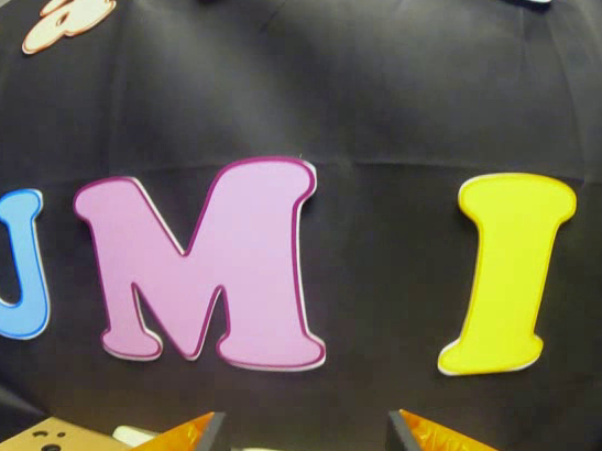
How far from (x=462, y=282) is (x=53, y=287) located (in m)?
0.610

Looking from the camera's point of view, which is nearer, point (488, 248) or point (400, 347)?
point (488, 248)

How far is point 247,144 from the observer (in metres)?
0.410

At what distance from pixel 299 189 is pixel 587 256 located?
391mm

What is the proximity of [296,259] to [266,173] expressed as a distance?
11.8 centimetres

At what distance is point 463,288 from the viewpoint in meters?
0.387

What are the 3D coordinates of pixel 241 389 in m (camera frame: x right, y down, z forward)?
(-0.088, 0.267, 0.455)

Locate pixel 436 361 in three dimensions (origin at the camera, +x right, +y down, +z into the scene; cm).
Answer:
(17.9, 19.7, 40.7)

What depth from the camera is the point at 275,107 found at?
404mm

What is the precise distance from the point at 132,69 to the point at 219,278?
1.218ft

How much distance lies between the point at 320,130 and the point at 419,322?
0.940ft

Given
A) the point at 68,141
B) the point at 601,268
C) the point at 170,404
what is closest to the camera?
the point at 601,268

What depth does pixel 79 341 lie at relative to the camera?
19.10 inches

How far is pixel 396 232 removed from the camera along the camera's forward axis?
39.2 cm

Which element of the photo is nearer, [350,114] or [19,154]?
[350,114]

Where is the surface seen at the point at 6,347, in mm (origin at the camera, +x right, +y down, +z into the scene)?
(-643, 266, 516)

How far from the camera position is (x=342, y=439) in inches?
17.64

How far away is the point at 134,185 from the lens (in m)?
0.430

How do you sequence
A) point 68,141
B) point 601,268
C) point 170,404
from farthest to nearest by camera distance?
point 170,404
point 68,141
point 601,268

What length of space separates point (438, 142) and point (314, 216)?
17.5 cm

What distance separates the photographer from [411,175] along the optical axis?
0.383 metres

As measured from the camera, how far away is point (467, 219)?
376 mm

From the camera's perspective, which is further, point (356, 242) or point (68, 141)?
point (68, 141)
